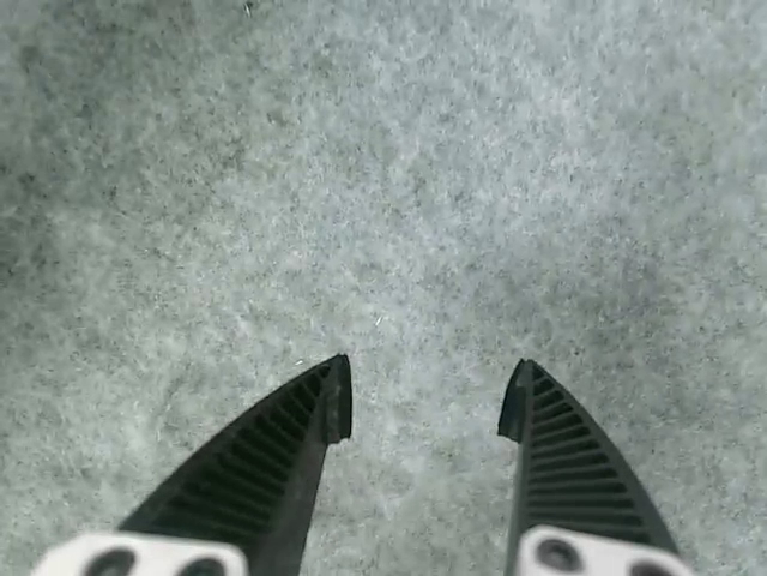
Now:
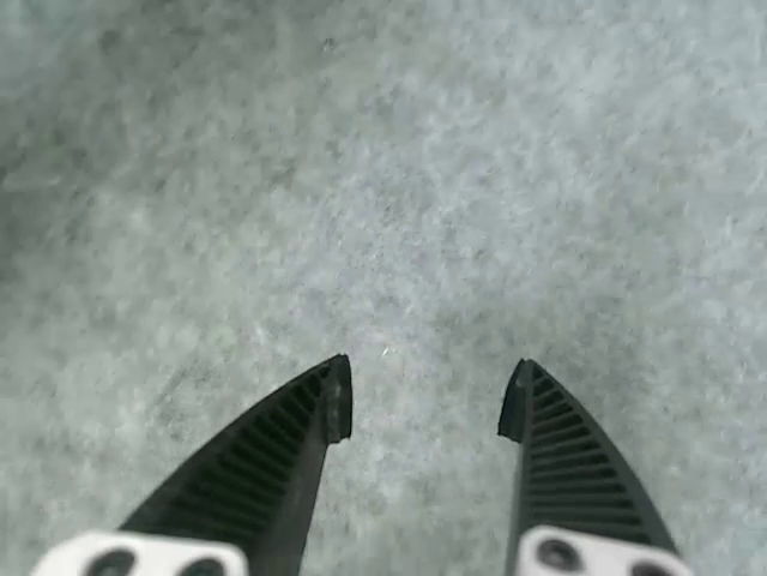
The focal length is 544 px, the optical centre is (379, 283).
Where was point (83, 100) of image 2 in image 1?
[18, 125]
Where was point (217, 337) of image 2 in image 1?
[204, 338]
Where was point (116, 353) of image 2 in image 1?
[109, 371]
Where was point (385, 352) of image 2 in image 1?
[377, 322]
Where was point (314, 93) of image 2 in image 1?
[245, 63]
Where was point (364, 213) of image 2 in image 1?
[327, 179]
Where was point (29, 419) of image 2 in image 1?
[41, 450]
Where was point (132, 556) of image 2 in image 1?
on the gripper
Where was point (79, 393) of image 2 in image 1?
[82, 416]
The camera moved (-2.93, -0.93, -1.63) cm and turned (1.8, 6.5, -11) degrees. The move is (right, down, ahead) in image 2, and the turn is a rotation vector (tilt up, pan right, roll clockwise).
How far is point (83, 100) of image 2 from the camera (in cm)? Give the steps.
Match in image 1: (18, 125)
Lens distortion: small
Without the rotation = (18, 125) rotated by (-1.8, -6.5, 11) degrees = (-34, 54)
Shift in x = -34 - 83 = -117 px
Pixels from centre = -34 - 379 = -413 px
Depth = (focal length * move right - pixels from centre * move ahead) / shift = (544 * (-2.93) - (-413) * (-1.63)) / (-117) = (-1593.92 - 673.19) / (-117) = -2267.11 / (-117) = 19.4 cm
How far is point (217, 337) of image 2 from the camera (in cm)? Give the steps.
Match in image 1: (204, 338)
Lens distortion: small
Without the rotation = (204, 338) rotated by (-1.8, -6.5, 11) degrees = (123, 316)
Shift in x = 123 - 217 = -94 px
Pixels from centre = 123 - 379 = -256 px
Depth = (focal length * move right - pixels from centre * move ahead) / shift = (544 * (-2.93) - (-256) * (-1.63)) / (-94) = (-1593.92 - 417.28) / (-94) = -2011.2 / (-94) = 21.4 cm
